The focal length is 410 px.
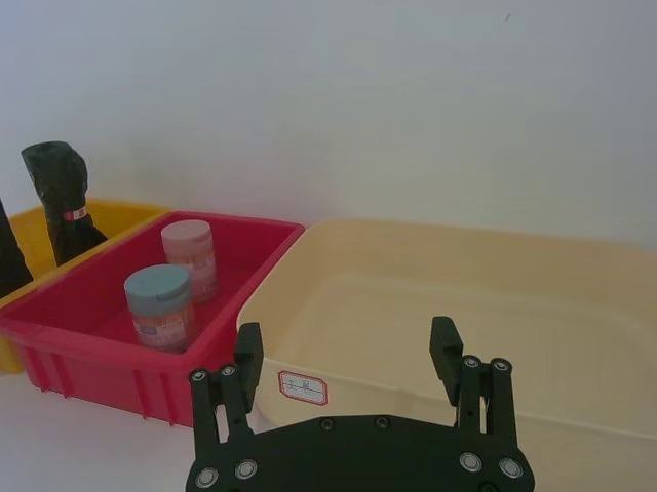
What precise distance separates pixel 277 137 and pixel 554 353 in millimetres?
354

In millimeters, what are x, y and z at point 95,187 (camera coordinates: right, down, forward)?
(-322, -81, 550)

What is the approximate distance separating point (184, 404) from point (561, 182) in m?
0.39

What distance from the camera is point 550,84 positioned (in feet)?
1.17

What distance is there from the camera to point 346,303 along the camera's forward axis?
1.436 ft

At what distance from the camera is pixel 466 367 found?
14.5cm

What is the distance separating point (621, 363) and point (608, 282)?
0.09 metres

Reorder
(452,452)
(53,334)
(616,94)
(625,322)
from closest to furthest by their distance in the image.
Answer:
1. (452,452)
2. (53,334)
3. (616,94)
4. (625,322)

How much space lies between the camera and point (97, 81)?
1.573 feet

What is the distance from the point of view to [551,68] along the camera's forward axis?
0.35 metres

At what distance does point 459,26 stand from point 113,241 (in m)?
0.40

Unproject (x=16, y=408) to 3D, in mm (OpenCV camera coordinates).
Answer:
(-244, 127, 311)

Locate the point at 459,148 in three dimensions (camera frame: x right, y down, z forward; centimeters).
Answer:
(12.9, -9.8, 40.1)

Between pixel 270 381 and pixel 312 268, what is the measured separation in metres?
0.20

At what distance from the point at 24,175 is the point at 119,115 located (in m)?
0.21

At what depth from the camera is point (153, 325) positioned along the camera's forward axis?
30.9 cm

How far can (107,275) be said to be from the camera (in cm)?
39.6

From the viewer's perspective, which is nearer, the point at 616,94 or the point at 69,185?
the point at 616,94

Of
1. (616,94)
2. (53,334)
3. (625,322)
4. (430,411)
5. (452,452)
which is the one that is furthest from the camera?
(625,322)

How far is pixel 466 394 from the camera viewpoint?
0.449ft

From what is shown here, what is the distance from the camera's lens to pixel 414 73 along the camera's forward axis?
0.38m

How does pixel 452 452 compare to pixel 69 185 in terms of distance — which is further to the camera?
pixel 69 185

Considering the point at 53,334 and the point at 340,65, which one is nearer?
the point at 53,334
